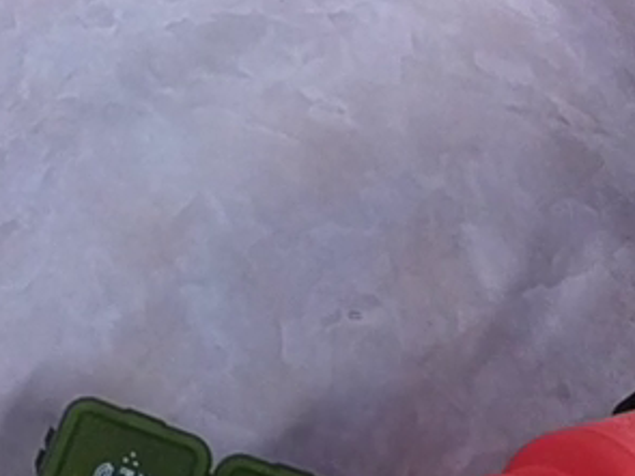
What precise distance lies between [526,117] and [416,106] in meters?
0.043

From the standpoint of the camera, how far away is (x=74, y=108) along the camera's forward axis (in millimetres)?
200

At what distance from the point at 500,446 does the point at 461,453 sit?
0.011m

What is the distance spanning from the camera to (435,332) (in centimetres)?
19.4

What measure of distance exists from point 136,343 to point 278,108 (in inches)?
3.41

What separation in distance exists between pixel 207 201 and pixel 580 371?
0.112 m

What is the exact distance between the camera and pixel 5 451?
0.145m

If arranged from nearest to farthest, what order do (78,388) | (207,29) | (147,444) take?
(147,444)
(78,388)
(207,29)

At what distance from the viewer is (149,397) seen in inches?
6.38

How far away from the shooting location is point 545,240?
0.224 m

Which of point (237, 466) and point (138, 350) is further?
point (138, 350)

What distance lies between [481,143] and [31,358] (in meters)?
0.152

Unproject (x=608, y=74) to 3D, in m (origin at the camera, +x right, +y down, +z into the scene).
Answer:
(0.117, -0.066, 0.288)

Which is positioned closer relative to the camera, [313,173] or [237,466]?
[237,466]

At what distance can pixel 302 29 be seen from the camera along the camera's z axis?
0.245m

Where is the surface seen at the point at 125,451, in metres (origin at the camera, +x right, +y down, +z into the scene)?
(-0.034, 0.037, 0.128)

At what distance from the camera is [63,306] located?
167 mm

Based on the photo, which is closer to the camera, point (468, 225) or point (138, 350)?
point (138, 350)

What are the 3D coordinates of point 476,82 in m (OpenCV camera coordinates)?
(0.055, -0.054, 0.256)

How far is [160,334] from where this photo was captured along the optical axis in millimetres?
171

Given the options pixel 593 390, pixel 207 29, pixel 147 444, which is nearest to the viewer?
pixel 147 444

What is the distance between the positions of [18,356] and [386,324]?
0.090 metres

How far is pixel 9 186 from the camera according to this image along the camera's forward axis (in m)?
0.180
